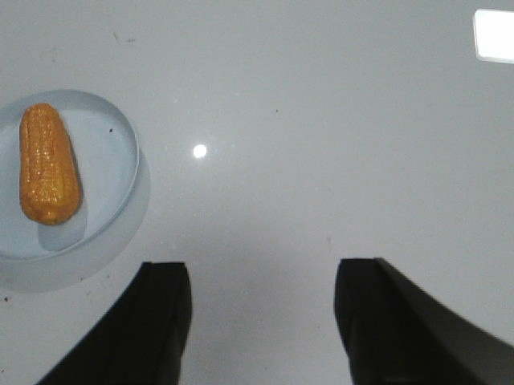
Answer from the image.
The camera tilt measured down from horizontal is 65°.
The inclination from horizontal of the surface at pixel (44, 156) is 15°.
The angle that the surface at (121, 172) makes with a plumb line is 89°.
